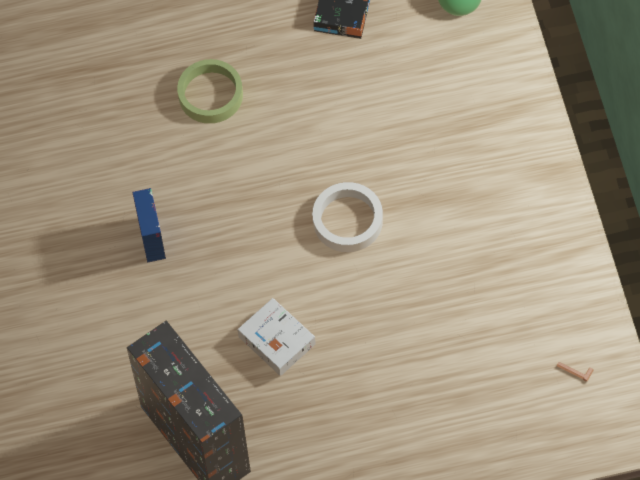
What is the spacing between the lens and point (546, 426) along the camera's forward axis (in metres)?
3.34

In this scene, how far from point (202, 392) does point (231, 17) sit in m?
0.71

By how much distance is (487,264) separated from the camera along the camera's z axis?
3.45 m

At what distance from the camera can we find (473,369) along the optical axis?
338.3 centimetres

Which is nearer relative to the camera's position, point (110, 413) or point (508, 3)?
point (110, 413)

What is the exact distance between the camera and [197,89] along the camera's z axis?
11.777 ft

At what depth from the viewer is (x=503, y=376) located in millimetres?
3377

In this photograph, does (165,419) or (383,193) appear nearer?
(165,419)

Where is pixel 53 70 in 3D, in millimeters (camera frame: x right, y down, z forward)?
(-388, -247, 3611)

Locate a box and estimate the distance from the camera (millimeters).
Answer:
(149, 225), 3399 millimeters

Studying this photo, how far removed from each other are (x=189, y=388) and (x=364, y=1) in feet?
2.43

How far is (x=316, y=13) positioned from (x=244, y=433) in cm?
71.5

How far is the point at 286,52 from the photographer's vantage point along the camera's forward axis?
361.3 centimetres

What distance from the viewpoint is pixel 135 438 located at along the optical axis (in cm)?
335.2

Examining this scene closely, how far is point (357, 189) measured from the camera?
137.14 inches

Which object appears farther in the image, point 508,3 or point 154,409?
point 508,3

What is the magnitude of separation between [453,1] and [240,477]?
77.3 cm

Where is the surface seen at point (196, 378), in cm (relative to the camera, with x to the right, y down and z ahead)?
(-15.8, 17.7, 316.8)
